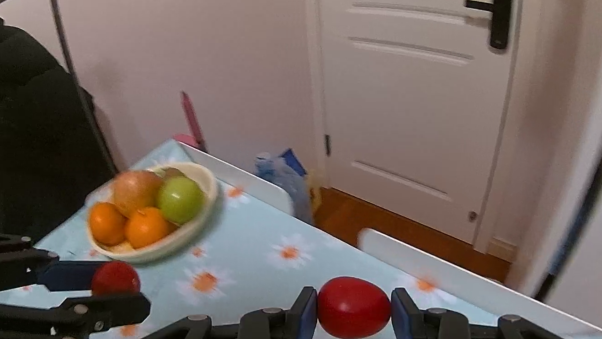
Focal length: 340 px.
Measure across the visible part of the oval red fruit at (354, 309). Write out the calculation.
Actual size ~ 2.6 cm
Opposite edges: (354, 277), (354, 338)
Apparent size = 338 - 277 = 61 px
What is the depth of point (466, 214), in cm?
135.2
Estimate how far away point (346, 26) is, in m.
1.178
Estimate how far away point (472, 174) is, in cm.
123.0
